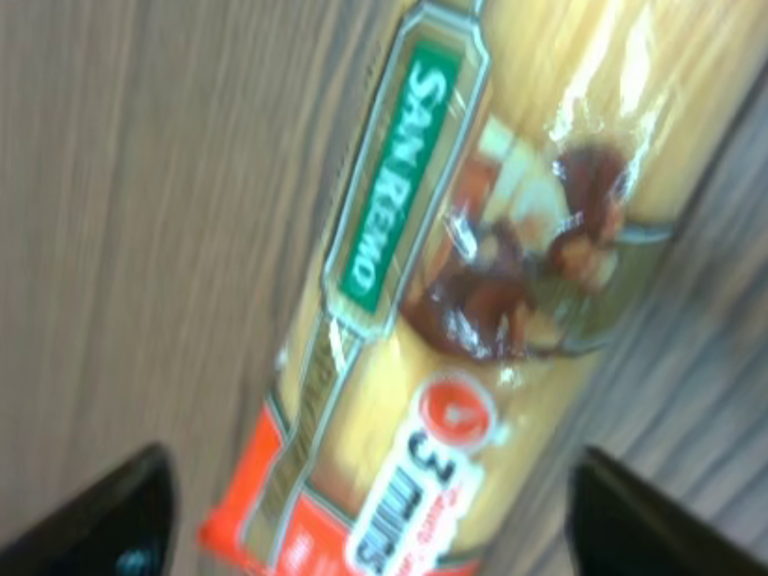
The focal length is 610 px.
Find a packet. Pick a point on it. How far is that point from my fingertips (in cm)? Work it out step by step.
Where the fingertips would meet: at (368, 478), depth ≈ 9.5 cm
Packet: at (585, 36), depth ≈ 11.4 cm
Ahead = object depth - fingertip depth = 11.4 - 9.5 = 1.9 cm
Right of the fingertips ≈ 4.1 cm
Down from the fingertips ≈ -7.6 cm
Total distance = sqrt(ahead^2 + right^2 + down^2) = sqrt(1.9^2 + 4.1^2 + (-7.6)^2) = 8.8 cm
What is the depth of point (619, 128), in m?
0.117
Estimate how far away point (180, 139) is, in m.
0.220
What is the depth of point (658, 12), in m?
0.110
